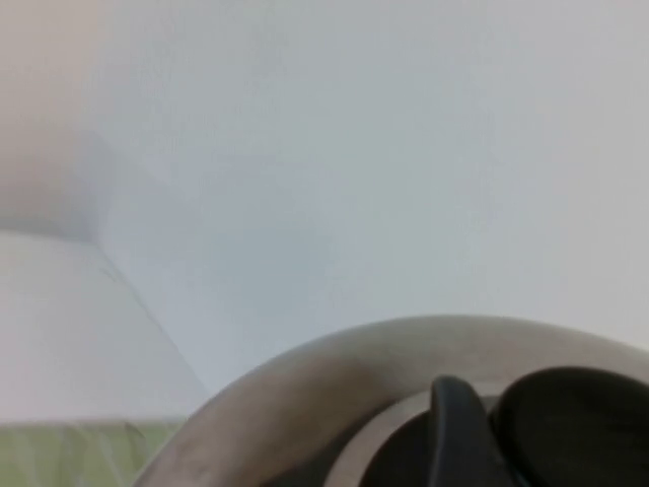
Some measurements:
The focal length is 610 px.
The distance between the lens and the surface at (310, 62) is 0.545 metres.
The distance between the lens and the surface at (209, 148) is 0.670 metres.
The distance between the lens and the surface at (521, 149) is 0.410 metres.
